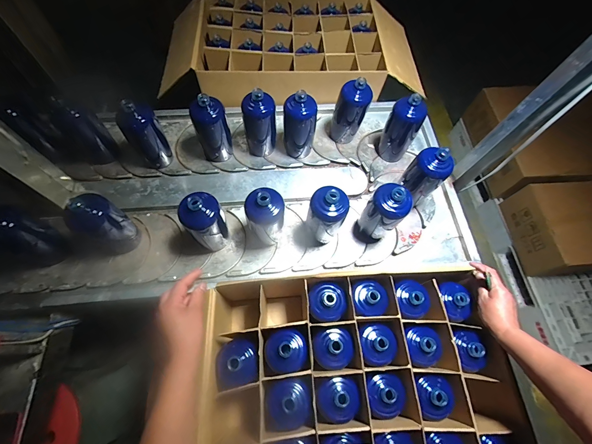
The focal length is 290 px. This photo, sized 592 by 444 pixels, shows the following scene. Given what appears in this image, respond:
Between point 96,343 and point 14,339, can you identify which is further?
point 96,343

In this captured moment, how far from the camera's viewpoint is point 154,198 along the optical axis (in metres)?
0.721

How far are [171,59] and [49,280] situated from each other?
68.2 centimetres

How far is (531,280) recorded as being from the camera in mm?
1266

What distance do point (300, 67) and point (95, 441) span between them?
4.788ft

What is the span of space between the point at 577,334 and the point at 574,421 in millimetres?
1144

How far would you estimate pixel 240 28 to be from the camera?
0.842 meters

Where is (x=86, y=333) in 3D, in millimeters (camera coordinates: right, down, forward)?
(-841, 445, 1147)

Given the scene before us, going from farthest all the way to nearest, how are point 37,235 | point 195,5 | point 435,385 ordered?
point 195,5 → point 37,235 → point 435,385

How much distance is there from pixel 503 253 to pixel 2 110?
6.223 ft

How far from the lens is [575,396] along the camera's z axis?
0.381m

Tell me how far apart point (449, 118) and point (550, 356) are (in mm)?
1888

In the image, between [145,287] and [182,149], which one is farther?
[182,149]

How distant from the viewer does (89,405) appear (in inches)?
42.75

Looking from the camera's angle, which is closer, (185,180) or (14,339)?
(14,339)

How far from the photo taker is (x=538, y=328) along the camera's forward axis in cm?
121.5

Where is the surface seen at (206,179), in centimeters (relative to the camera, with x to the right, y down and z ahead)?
(-23.4, -11.1, 75.0)

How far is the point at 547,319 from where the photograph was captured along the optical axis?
47.66 inches

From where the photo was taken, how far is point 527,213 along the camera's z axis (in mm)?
1279

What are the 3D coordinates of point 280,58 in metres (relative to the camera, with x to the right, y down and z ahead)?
(-0.044, -0.464, 0.811)

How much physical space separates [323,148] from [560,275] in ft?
4.171

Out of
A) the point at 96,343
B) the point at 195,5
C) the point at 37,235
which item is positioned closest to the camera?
the point at 37,235

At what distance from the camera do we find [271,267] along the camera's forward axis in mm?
667
